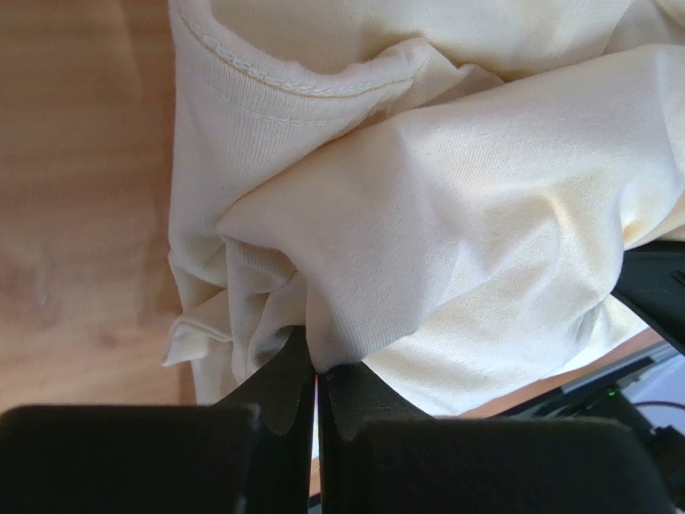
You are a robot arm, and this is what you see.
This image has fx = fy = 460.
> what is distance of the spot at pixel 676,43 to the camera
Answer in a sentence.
Relative to the camera, the spot at pixel 676,43 sits at a depth of 15.2 cm.
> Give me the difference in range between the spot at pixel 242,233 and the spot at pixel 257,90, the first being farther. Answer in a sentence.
Relative to the spot at pixel 257,90, the spot at pixel 242,233 is further back by 2.0 cm.
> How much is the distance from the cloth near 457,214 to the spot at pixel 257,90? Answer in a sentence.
As the crow flies, the cloth near 457,214 to the spot at pixel 257,90 is 6.1 cm.
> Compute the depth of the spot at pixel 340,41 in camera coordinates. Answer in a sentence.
From the viewpoint of this photo, the spot at pixel 340,41 is 10.2 cm away.
